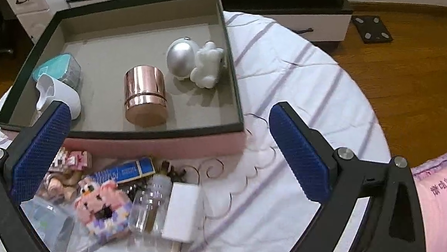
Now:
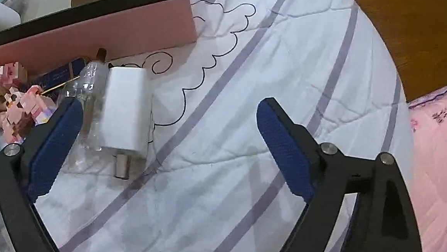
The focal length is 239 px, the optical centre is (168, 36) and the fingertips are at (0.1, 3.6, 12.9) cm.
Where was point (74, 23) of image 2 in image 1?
[140, 139]
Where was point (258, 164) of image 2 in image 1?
[276, 249]
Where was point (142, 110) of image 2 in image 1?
[195, 216]
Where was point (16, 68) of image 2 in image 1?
[85, 157]
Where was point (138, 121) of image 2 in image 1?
[192, 224]
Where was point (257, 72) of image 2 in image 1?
[286, 184]
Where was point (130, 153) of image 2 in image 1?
[183, 242]
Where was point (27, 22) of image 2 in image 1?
[96, 132]
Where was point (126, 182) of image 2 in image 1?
out of view
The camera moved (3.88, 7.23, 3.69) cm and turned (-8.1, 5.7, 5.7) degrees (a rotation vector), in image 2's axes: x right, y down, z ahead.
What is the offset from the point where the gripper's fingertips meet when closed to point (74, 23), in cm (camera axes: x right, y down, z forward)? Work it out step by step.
Same point in image 1: (140, 139)
Lens distortion: too large to triangulate
Depth ~ 16.2 cm
Right of the camera ~ -6.7 cm
Down from the camera ~ -0.9 cm
Offset = (right, down, depth) - fingertips = (-6.7, -0.9, 16.2) - (0.1, 3.6, 12.9) = (-6.8, -4.5, 3.3) cm
Would closing now pinch that exact spot? no
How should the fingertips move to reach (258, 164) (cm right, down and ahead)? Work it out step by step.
Same point in image 1: (276, 249)
Lens distortion: too large to triangulate
Depth ~ 11.5 cm
Right of the camera ~ 5.2 cm
Down from the camera ~ 7.3 cm
Offset = (right, down, depth) - fingertips = (5.2, 7.3, 11.5) - (0.1, 3.6, 12.9) = (5.1, 3.7, -1.4) cm
Would closing now pinch that exact spot? no
